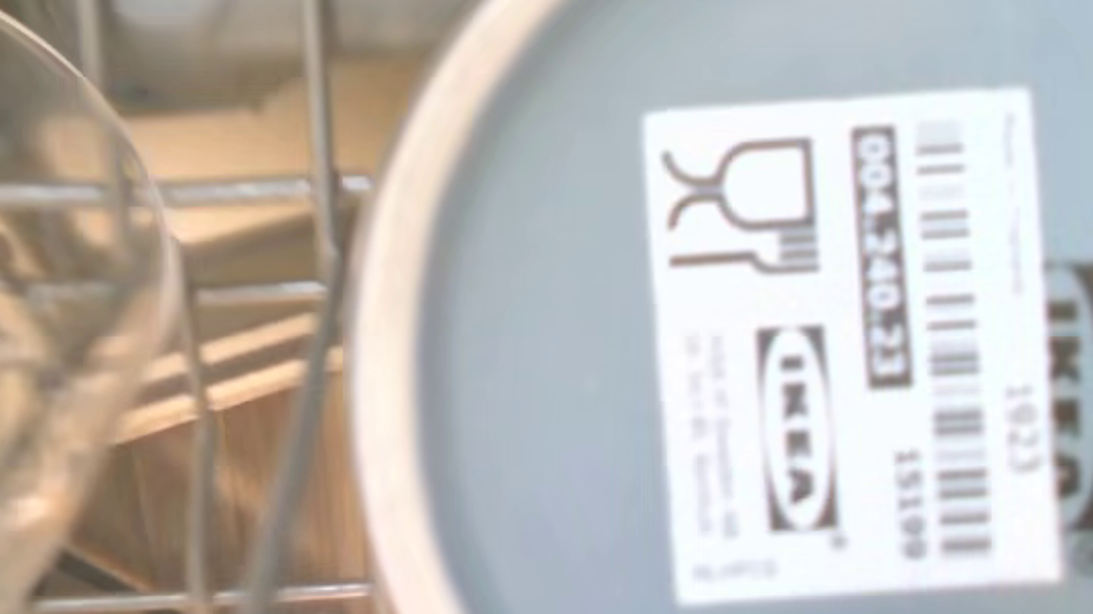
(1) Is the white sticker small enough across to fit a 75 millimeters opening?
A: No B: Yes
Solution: B
